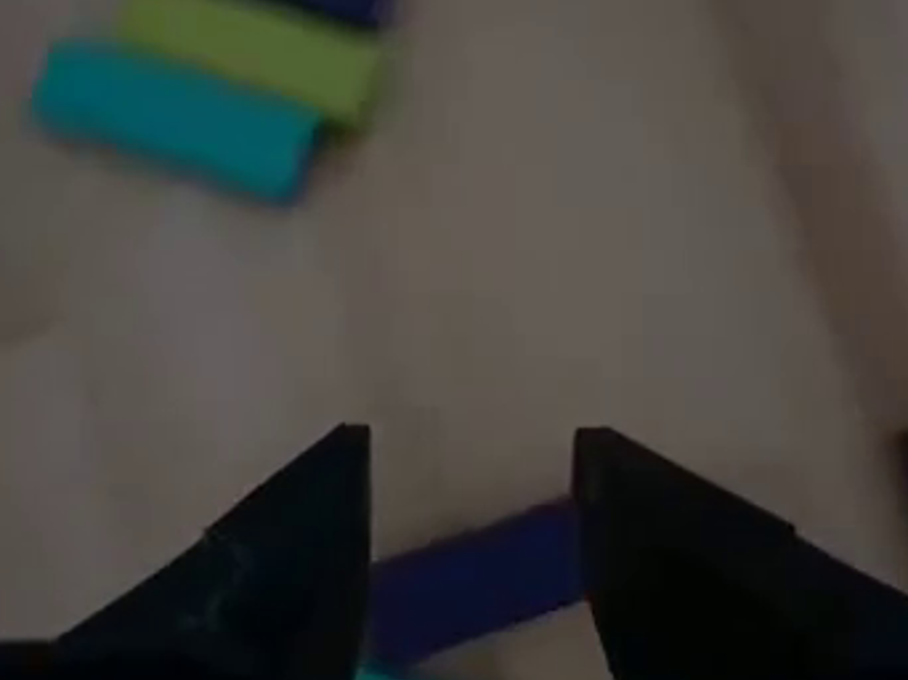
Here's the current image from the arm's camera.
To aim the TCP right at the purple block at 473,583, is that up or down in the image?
Go down to aim at the purple block at 473,583.
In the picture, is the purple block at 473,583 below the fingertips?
Yes.
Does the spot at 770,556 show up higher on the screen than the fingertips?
No.
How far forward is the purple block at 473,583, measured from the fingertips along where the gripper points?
Approx. 76 mm.
